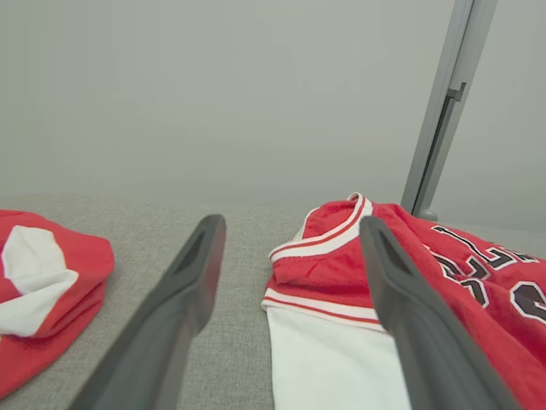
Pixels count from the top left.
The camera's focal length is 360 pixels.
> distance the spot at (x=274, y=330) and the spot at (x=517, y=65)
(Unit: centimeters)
63.8
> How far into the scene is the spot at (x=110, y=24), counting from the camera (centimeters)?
61.7
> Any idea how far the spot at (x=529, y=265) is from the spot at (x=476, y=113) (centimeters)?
45.1
